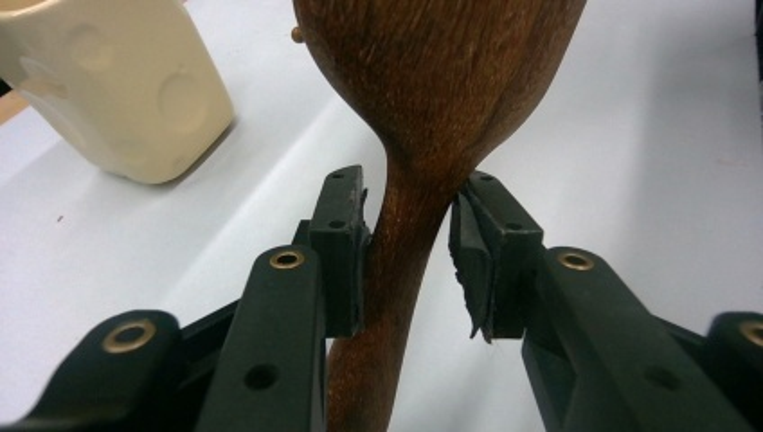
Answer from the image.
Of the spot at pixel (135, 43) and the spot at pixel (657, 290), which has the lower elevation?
the spot at pixel (657, 290)

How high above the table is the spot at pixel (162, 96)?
0.053 metres

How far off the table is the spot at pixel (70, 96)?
0.072 metres

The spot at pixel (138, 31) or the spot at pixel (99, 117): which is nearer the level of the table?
the spot at pixel (99, 117)

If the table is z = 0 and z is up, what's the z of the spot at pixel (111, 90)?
0.070 metres

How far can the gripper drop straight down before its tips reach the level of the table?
0.076 metres

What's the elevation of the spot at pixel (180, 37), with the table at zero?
0.072 metres

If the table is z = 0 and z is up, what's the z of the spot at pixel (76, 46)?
0.093 metres

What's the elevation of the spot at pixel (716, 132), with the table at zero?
0.000 metres

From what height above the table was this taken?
0.166 metres

